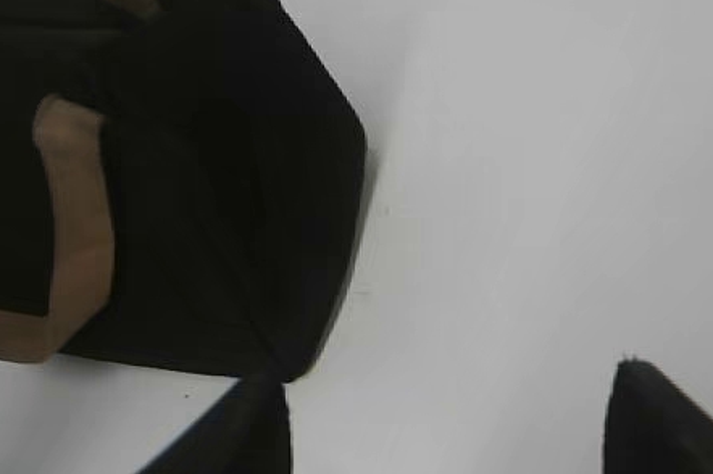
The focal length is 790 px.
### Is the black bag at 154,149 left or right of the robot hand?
left

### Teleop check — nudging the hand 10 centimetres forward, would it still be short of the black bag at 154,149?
yes

